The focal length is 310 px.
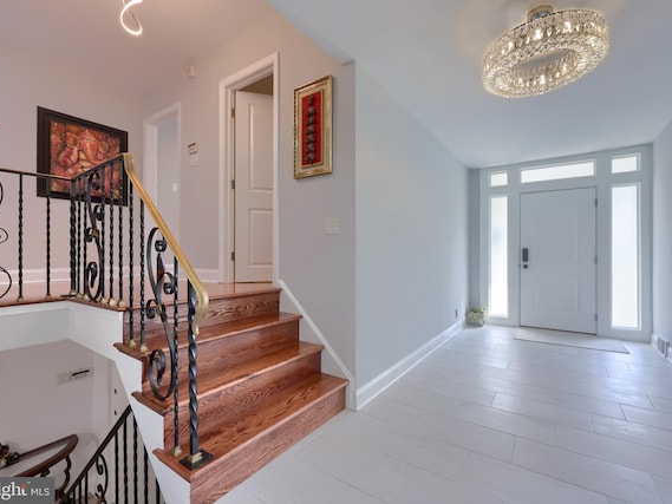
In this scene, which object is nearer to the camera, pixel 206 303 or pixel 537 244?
pixel 206 303

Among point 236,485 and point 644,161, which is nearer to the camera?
point 236,485

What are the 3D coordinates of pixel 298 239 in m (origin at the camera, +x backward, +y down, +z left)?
(-2.56, -0.11, 0.30)

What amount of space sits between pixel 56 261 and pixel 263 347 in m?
3.10

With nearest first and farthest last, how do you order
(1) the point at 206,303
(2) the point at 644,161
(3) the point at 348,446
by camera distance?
(1) the point at 206,303 < (3) the point at 348,446 < (2) the point at 644,161

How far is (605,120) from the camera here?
9.96 ft

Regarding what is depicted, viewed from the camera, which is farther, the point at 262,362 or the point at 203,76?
the point at 203,76

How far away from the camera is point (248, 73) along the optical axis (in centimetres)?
298

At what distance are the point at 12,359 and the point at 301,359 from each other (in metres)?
3.38

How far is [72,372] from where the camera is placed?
383cm

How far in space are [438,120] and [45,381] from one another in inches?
205

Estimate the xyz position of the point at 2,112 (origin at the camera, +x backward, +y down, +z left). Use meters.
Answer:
(-3.33, -1.43, 3.39)

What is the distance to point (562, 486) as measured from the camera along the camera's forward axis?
1.44 meters

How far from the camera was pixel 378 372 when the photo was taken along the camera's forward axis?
2.52m

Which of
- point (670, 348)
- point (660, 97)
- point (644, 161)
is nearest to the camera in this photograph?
point (660, 97)

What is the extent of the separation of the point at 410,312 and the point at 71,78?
4.67m

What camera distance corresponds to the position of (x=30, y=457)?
3.51m

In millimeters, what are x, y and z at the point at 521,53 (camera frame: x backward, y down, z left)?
(-1768, -1173, -1101)

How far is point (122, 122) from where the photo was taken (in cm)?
417

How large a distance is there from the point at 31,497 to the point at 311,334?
2083 mm

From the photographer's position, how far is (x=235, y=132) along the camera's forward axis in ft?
10.6

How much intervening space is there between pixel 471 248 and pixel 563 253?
124 cm

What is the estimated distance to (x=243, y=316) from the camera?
2394 mm
